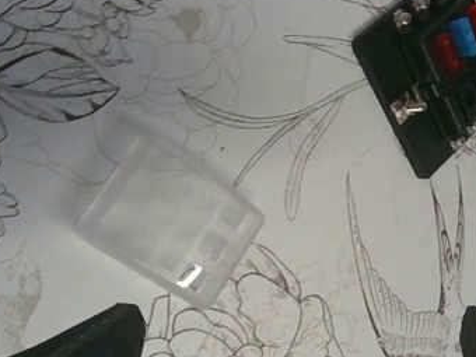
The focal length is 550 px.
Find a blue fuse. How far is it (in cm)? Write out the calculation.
Location: (461, 30)
Endpoints: (458, 20), (472, 57)
Apparent span = √((472 − 458)² + (57 − 20)²) = 40 px
Actual span ≈ 1.9 cm
Distance from the camera = focal length × actual span / apparent span = 550 × 1.9 / 40 = 26.1 cm
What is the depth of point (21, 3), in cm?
19.0
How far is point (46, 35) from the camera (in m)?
0.196
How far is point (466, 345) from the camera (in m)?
0.148
